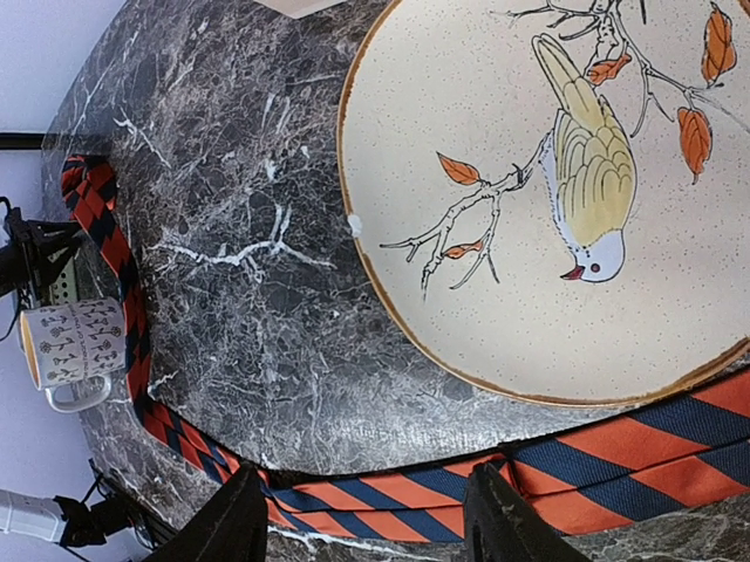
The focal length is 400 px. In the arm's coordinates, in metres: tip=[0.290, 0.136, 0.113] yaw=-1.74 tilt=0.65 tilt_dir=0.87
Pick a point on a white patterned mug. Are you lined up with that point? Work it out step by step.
White patterned mug: pixel (74, 342)
Going straight down, the gripper lands at: (470, 386)
Offset right in the picture ≈ -0.381 m
Offset up in the picture ≈ -0.040 m (measured in the arm's xy plane; from this camera angle, the point appears above the landing spot)
Picture right, in the arm's axes = (cos(yaw), sin(yaw)) = (cos(-1.74), sin(-1.74)) = (-0.168, -0.986)
Picture up, in the arm's axes = (-sin(yaw), cos(yaw)) = (0.986, -0.168)
Move = offset right * picture right + offset up * picture up = -0.381 * (-0.168, -0.986) + (-0.040) * (0.986, -0.168) = (0.025, 0.382) m
Target = tip + move = (0.290, 0.136) + (0.025, 0.382) = (0.315, 0.518) m
Length of the move = sqrt(0.025^2 + 0.382^2) = 0.383 m
Lined up (within 0.02 m)? 0.383 >= 0.02, so no
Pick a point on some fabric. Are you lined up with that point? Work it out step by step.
Fabric: pixel (670, 456)
Going straight down, the gripper lands at: (470, 386)
Offset right in the picture ≈ 0.094 m
Offset up in the picture ≈ -0.031 m
Picture right, in the arm's axes = (cos(yaw), sin(yaw)) = (cos(-1.74), sin(-1.74)) = (-0.168, -0.986)
Picture up, in the arm's axes = (-sin(yaw), cos(yaw)) = (0.986, -0.168)
Move = offset right * picture right + offset up * picture up = 0.094 * (-0.168, -0.986) + (-0.031) * (0.986, -0.168) = (-0.046, -0.087) m
Target = tip + move = (0.290, 0.136) + (-0.046, -0.087) = (0.244, 0.049) m
Length of the move = sqrt((-0.046)^2 + (-0.087)^2) = 0.098 m
Lined up (within 0.02 m)? 0.098 >= 0.02, so no
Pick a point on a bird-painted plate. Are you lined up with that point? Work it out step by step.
Bird-painted plate: pixel (543, 157)
Going straight down, the gripper lands at: (470, 386)
Offset right in the picture ≈ 0.025 m
Offset up in the picture ≈ 0.093 m
Picture right, in the arm's axes = (cos(yaw), sin(yaw)) = (cos(-1.74), sin(-1.74)) = (-0.168, -0.986)
Picture up, in the arm's axes = (-sin(yaw), cos(yaw)) = (0.986, -0.168)
Move = offset right * picture right + offset up * picture up = 0.025 * (-0.168, -0.986) + 0.093 * (0.986, -0.168) = (0.087, -0.040) m
Target = tip + move = (0.290, 0.136) + (0.087, -0.040) = (0.377, 0.096) m
Length of the move = sqrt(0.087^2 + (-0.040)^2) = 0.096 m
Lined up (within 0.02 m)? 0.096 >= 0.02, so no
